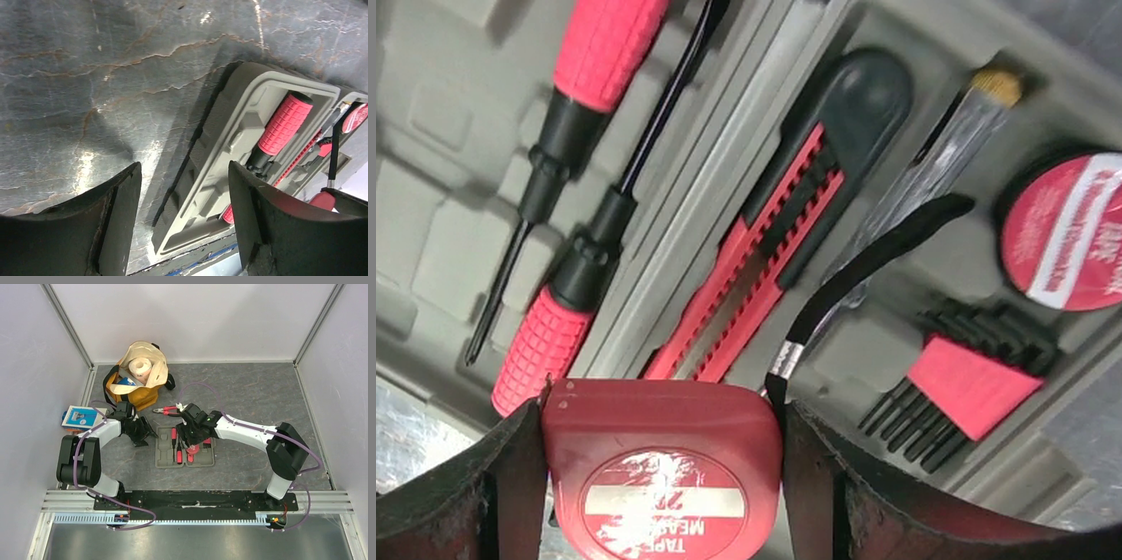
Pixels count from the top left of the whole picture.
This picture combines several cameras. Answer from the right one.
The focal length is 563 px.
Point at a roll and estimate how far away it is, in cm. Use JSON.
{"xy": [1075, 229], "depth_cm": 14.9}
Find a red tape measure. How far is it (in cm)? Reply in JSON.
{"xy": [659, 504], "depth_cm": 14.0}
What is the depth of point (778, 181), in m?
0.160
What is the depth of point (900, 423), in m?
0.187
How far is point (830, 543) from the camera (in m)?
0.103
